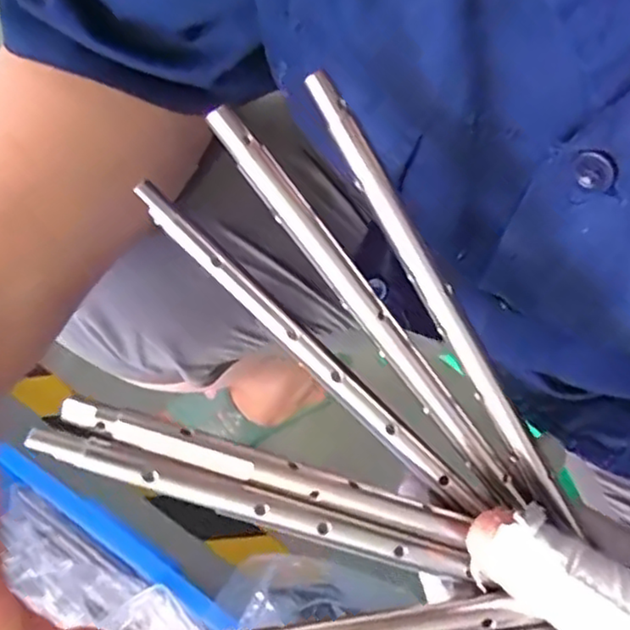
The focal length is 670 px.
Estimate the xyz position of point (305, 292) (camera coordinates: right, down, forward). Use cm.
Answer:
(-0.6, -1.4, 40.4)

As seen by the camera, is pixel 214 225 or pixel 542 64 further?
pixel 214 225

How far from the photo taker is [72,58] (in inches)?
10.66

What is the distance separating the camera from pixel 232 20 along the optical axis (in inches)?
9.89

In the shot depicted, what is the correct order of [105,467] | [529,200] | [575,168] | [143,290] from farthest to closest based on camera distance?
[143,290], [529,200], [575,168], [105,467]

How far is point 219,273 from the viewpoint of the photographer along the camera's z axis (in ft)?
0.665

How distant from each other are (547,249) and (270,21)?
12.6cm

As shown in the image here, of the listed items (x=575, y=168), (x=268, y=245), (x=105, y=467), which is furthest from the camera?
(x=268, y=245)

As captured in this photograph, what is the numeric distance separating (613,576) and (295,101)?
19.2 cm

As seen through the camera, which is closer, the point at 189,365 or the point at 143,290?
the point at 143,290

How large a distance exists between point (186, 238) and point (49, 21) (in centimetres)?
12.7

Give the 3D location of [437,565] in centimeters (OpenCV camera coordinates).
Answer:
(3.7, 7.4, 20.0)

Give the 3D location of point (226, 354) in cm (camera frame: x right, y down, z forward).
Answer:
(-5.4, 2.4, 40.7)

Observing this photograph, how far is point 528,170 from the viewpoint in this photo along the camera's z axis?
0.720ft

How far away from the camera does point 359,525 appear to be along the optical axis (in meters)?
0.195

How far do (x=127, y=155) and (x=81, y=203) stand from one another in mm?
31

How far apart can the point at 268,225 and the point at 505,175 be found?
177 millimetres

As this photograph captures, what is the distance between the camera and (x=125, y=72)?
271 millimetres

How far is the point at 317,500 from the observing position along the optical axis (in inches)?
7.58

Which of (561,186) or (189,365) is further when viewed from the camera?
(189,365)

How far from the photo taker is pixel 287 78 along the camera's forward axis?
0.805ft

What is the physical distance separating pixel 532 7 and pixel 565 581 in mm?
160

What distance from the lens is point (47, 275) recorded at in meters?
0.267
